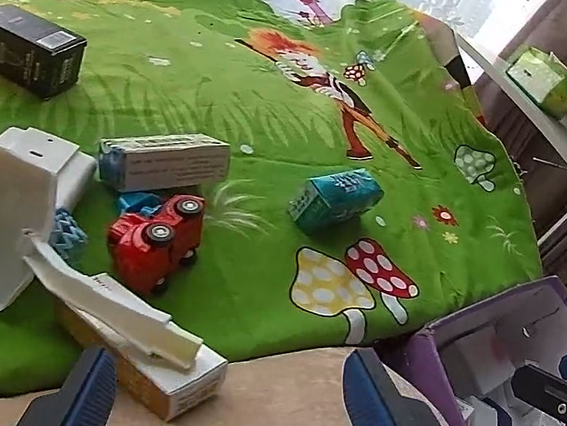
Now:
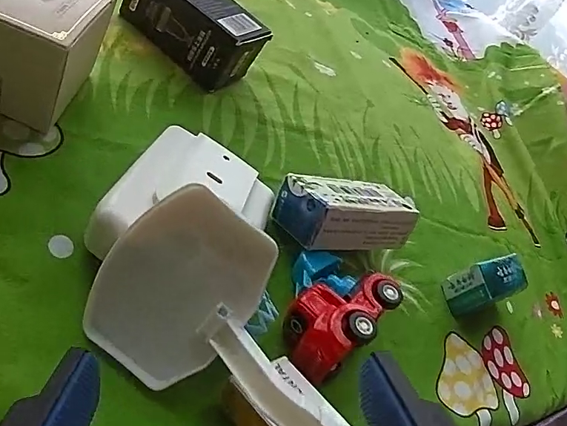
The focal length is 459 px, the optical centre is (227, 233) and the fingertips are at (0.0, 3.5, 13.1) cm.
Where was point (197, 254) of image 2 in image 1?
[7, 198]
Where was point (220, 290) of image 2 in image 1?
[27, 220]
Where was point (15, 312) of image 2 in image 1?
out of view
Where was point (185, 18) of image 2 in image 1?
[15, 47]
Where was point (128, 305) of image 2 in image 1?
out of view
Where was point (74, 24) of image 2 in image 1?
out of view
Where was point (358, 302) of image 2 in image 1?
[158, 218]
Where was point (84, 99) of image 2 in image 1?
out of view
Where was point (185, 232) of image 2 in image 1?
out of view
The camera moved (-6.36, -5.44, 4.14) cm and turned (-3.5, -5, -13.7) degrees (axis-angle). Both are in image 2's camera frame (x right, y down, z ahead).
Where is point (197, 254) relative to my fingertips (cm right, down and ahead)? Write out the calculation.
Same point in image 1: (7, 198)
Lens distortion: too large to triangulate
Estimated depth ≈ 14.4 cm
Right of the camera = (x - centre x) · depth / focal length = (197 - 227) · 14.4 / 459 = -0.9 cm
Down from the camera = (y - centre y) · depth / focal length = (254 - 233) · 14.4 / 459 = 0.7 cm
Offset = (right, down, depth) - fingertips = (-0.9, 0.7, 14.4) - (0.0, 3.5, 13.1) = (-0.9, -2.8, 1.3) cm
Between the fingers? no
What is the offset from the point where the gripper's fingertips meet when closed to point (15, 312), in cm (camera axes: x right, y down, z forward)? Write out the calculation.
Same point in image 1: out of view, so can't triangulate
Estimated depth ≈ 14.5 cm
Right of the camera ≈ -7.3 cm
Down from the camera ≈ 2.7 cm
Offset = (right, down, depth) - fingertips = (-7.3, 2.7, 14.5) - (0.0, 3.5, 13.1) = (-7.3, -0.8, 1.4) cm
Between the fingers? no
